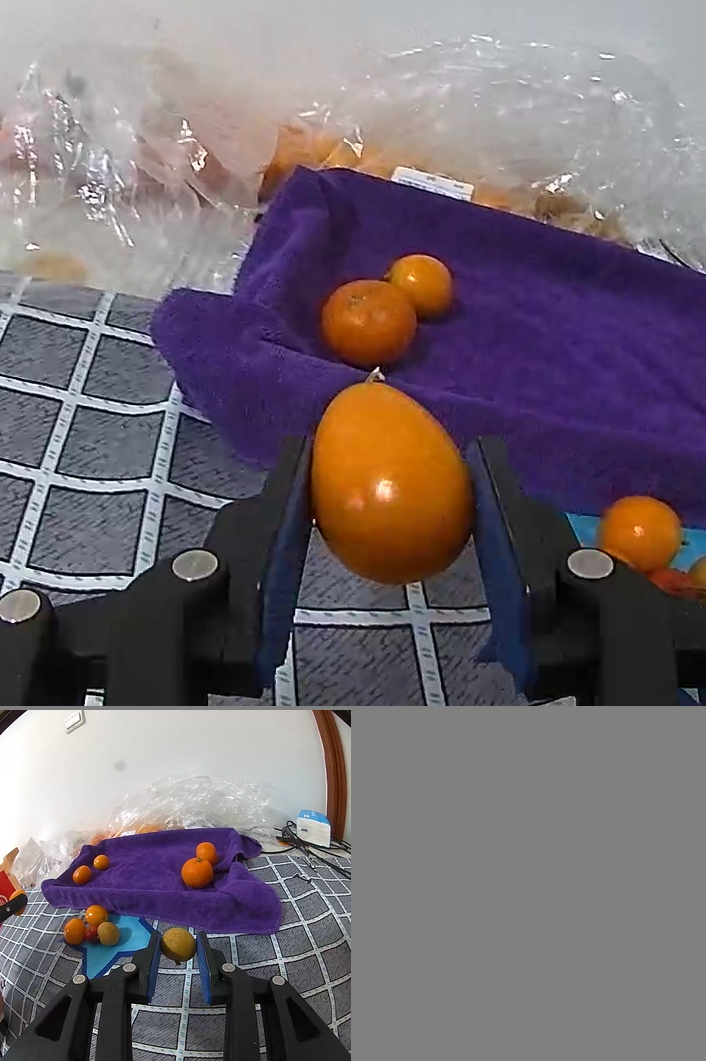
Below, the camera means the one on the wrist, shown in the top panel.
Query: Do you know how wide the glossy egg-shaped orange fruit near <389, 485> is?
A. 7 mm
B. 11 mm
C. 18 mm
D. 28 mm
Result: D
